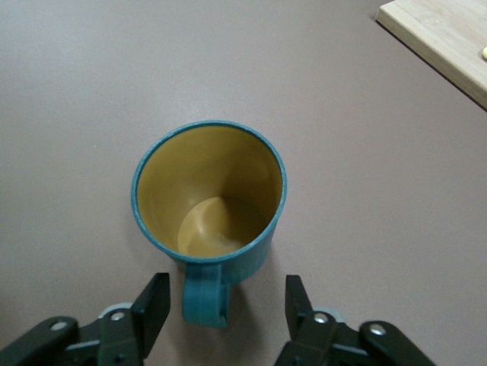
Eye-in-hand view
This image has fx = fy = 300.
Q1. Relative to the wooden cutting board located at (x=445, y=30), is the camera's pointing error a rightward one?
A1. no

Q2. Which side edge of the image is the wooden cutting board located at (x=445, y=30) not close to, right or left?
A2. left

